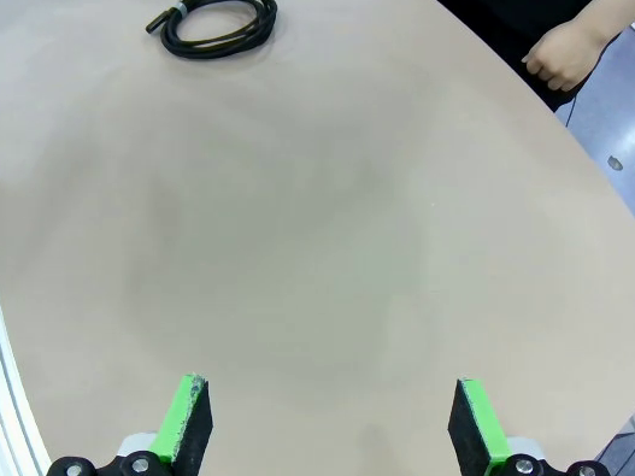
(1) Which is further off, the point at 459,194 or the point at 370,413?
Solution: the point at 459,194
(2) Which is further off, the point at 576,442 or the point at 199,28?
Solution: the point at 199,28
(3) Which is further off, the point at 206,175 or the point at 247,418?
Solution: the point at 206,175
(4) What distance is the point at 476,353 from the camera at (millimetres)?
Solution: around 320 mm
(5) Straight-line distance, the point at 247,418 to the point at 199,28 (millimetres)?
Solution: around 426 mm
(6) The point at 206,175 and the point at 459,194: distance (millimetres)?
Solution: around 227 mm
